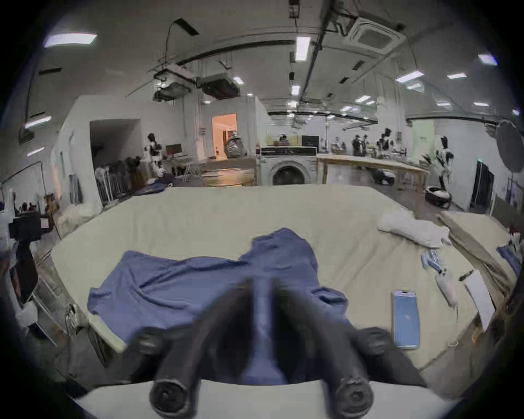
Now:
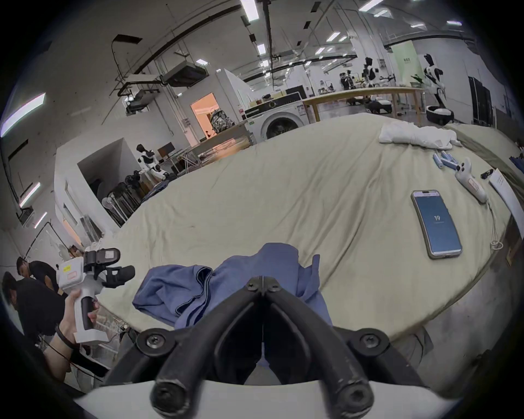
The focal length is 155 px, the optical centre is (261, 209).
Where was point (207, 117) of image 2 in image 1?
[222, 135]
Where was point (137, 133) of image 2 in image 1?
[155, 121]
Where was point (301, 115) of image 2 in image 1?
[310, 170]
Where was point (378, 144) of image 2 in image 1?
[377, 231]
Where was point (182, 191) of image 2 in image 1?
[179, 206]
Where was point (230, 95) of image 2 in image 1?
[251, 122]
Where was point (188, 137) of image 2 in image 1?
[198, 146]
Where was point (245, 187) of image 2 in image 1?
[245, 235]
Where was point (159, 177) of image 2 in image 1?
[157, 173]
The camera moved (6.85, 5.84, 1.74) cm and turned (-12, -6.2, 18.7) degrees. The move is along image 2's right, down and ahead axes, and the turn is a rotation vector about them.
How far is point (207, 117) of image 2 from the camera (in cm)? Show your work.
In image 1: (222, 135)
Lens distortion: too large to triangulate
Depth by eye: about 571.0 cm
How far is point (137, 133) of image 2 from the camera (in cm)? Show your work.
In image 1: (155, 121)
Lens distortion: too large to triangulate
Depth by eye: about 393.3 cm
